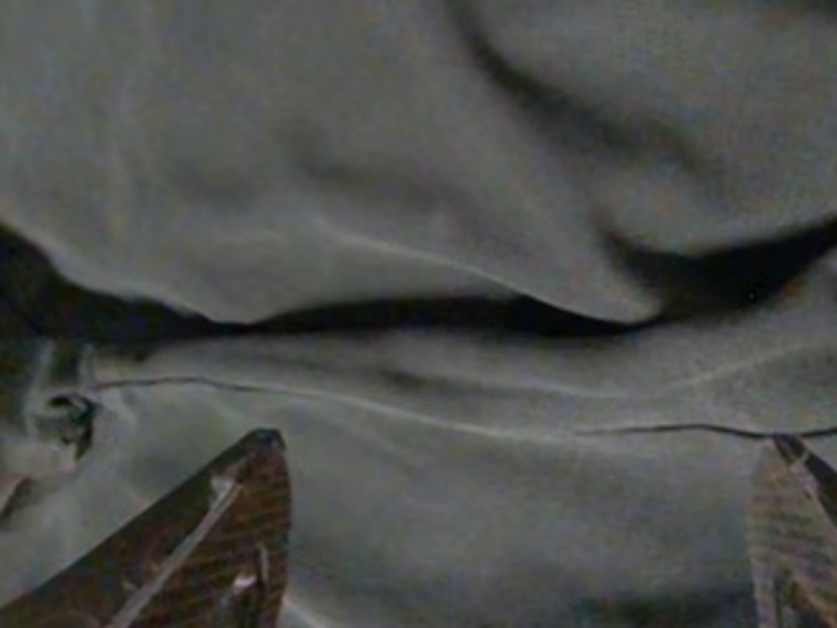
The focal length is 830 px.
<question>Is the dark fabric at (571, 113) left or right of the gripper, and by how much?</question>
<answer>1.1 cm right</answer>
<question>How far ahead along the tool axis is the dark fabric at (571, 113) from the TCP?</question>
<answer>approximately 10.6 cm</answer>
